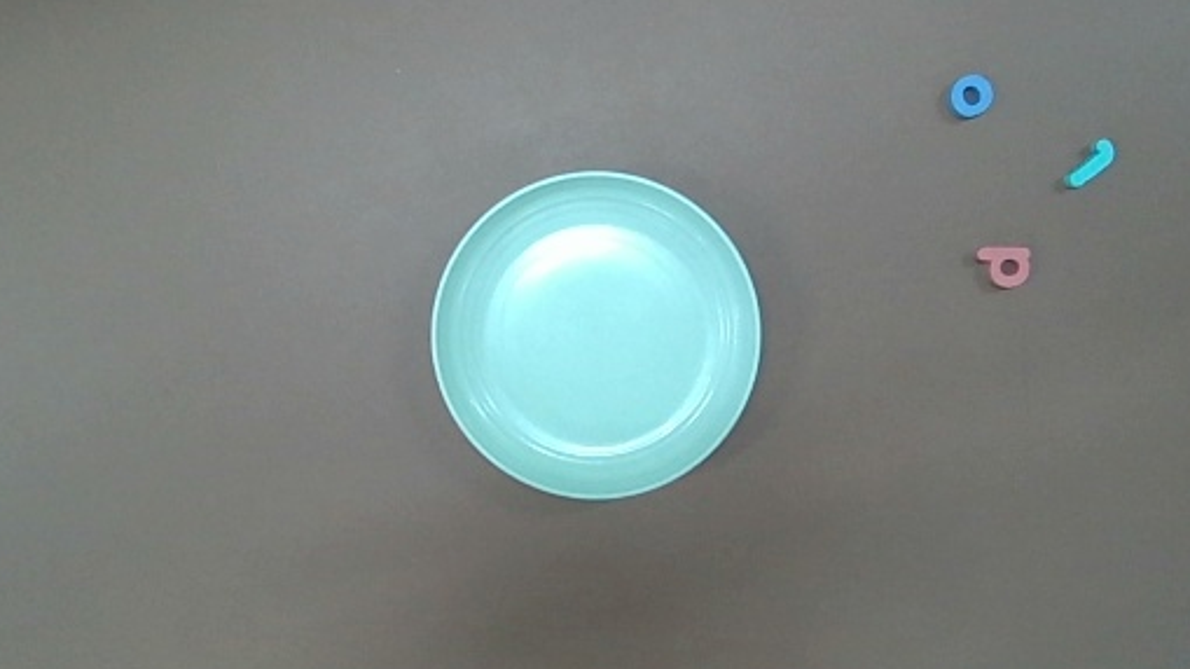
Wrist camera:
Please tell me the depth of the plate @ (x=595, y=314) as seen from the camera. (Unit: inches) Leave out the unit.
22.1
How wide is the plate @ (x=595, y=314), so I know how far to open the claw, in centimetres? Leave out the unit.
19.7
